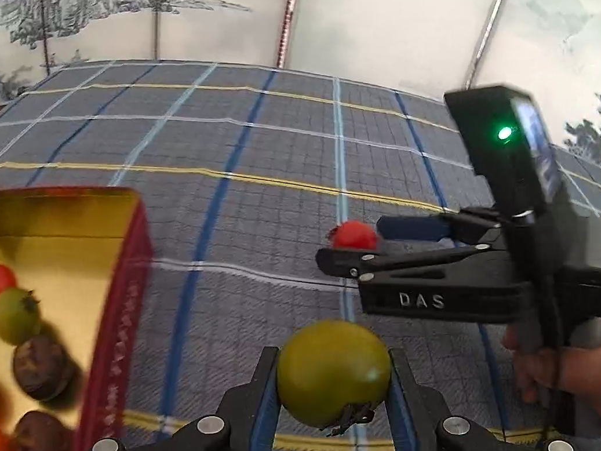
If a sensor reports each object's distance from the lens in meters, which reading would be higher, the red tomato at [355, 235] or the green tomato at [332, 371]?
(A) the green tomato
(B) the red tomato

(B) the red tomato

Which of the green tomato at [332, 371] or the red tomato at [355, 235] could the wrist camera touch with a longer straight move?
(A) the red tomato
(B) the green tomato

(A) the red tomato

